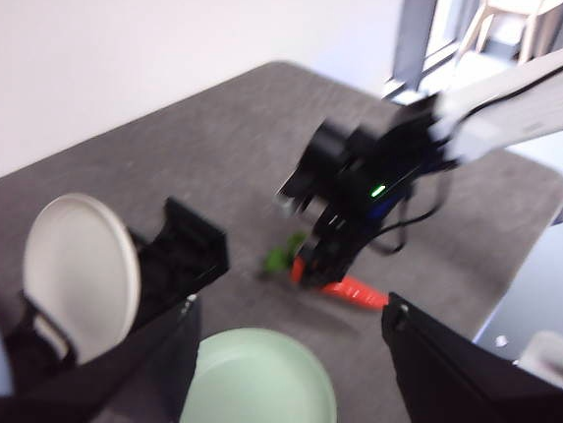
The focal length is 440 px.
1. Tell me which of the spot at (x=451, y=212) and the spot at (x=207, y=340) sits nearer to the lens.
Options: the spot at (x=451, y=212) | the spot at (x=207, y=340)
the spot at (x=207, y=340)
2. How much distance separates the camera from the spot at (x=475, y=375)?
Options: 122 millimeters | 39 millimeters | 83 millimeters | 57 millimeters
83 millimeters
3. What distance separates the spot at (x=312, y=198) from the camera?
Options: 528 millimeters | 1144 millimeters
528 millimeters
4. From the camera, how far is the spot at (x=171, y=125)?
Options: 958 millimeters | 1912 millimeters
958 millimeters
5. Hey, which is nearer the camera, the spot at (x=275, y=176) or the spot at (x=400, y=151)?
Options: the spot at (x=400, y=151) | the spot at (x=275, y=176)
the spot at (x=400, y=151)
